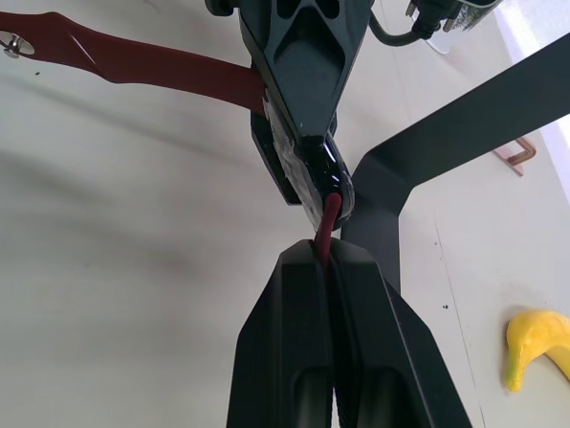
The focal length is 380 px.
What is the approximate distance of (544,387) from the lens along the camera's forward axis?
318 millimetres

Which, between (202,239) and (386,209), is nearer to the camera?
(202,239)

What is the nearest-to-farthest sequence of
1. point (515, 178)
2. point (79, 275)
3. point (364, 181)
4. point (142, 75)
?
point (142, 75), point (79, 275), point (364, 181), point (515, 178)

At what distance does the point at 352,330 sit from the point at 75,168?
0.14 meters

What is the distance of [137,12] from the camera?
0.20 metres

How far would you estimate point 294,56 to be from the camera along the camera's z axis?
83mm

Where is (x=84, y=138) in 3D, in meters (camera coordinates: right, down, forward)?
(-0.087, -0.033, 0.162)

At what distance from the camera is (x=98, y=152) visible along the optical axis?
0.535 ft

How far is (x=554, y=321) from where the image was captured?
1.053ft

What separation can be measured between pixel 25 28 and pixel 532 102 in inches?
8.55

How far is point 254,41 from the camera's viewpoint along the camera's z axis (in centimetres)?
8.1

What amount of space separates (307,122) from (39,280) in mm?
114

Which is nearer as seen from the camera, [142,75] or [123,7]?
[142,75]

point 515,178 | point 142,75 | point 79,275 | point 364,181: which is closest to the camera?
point 142,75

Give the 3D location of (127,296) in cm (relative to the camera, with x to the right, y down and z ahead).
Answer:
(-6.2, 3.3, 14.9)

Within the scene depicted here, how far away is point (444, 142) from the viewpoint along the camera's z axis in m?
0.23

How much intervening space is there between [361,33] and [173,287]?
0.12 m

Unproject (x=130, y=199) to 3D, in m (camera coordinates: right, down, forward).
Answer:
(-0.067, -0.006, 0.164)

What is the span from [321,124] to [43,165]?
0.12 metres

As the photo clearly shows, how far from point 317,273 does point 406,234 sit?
0.744ft

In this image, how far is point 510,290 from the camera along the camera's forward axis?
1.127 ft

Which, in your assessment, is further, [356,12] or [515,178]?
[515,178]

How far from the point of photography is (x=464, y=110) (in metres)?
0.21
